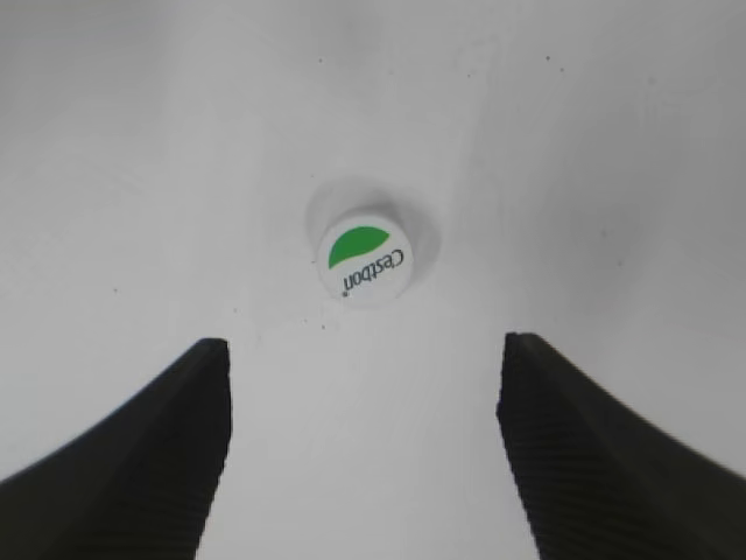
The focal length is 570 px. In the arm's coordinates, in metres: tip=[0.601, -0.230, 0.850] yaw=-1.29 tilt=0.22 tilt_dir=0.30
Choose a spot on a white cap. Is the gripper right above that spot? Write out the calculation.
White cap: at (366, 259)
Spot straight below the gripper: (367, 304)
Gap right in the picture ≈ 0.000 m
Gap up in the picture ≈ 0.015 m
Picture right, in the arm's axes = (cos(yaw), sin(yaw)) = (cos(-1.29), sin(-1.29)) = (0.277, -0.961)
Picture up, in the arm's axes = (-sin(yaw), cos(yaw)) = (0.961, 0.277)
Move = gap right × picture right + gap up × picture up = 0.000 × (0.277, -0.961) + 0.015 × (0.961, 0.277) = (0.014, 0.004) m
Goal = tip + move = (0.601, -0.230) + (0.014, 0.004) = (0.615, -0.226) m
Length of the move = √(0.014² + 0.004²) = 0.015 m
Lined up (within 0.02 m)? 0.015 < 0.02, so yes
